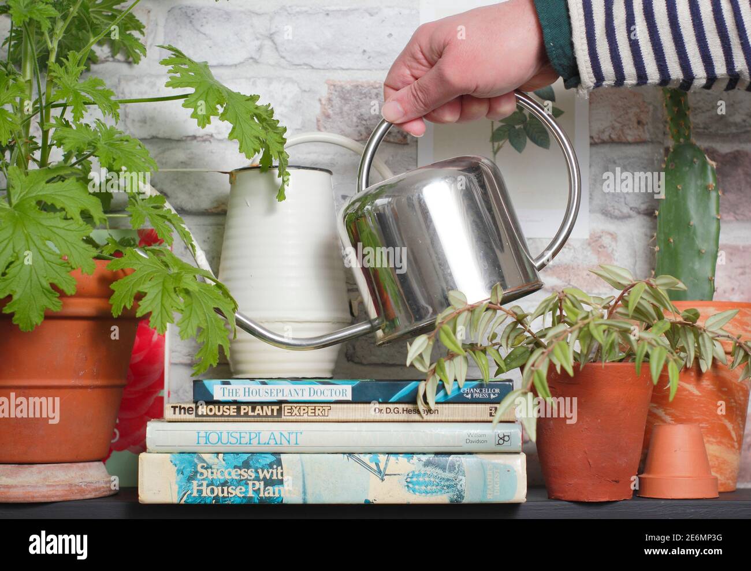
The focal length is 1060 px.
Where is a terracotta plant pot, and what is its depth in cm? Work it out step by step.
Position in the image: (595, 433)
Edges: (573, 500), (618, 364)
Size in the image = sqrt((618 - 573)^2 + (500 - 364)^2) = 143 px
Physical size ≈ 9.8 cm
Depth = focal length * physical size / size in the image = 1060 * 9.8 / 143 = 72.6 cm
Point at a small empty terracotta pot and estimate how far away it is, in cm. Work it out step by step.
Position in the image: (677, 465)
Edges: (673, 424), (680, 498)
Size in the image = sqrt((680 - 673)^2 + (498 - 424)^2) = 74 px
Physical size ≈ 5.2 cm
Depth = focal length * physical size / size in the image = 1060 * 5.2 / 74 = 74.5 cm
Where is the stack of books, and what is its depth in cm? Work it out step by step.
Position in the image: (333, 445)
Edges: (141, 454), (520, 445)
Size in the image = sqrt((520 - 141)^2 + (454 - 445)^2) = 379 px
Physical size ≈ 25.7 cm
Depth = focal length * physical size / size in the image = 1060 * 25.7 / 379 = 71.9 cm
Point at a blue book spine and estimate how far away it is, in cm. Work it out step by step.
Position in the image: (330, 480)
Edges: (138, 476), (525, 480)
Size in the image = sqrt((525 - 138)^2 + (480 - 476)^2) = 387 px
Physical size ≈ 25.9 cm
Depth = focal length * physical size / size in the image = 1060 * 25.9 / 387 = 70.9 cm
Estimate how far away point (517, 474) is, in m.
0.713
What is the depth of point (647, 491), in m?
0.749
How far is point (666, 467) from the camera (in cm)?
74.5
